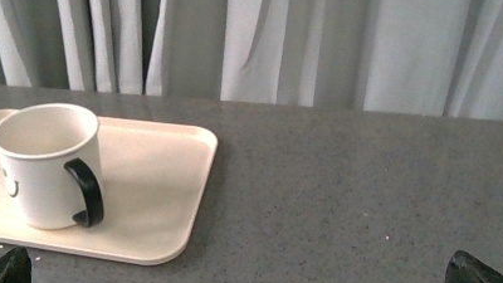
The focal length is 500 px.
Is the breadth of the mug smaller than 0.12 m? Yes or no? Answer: Yes.
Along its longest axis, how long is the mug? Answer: 0.122 m.
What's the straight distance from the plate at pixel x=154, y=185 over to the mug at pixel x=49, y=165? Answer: 0.133 m.
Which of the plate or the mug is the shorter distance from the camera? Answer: The mug.
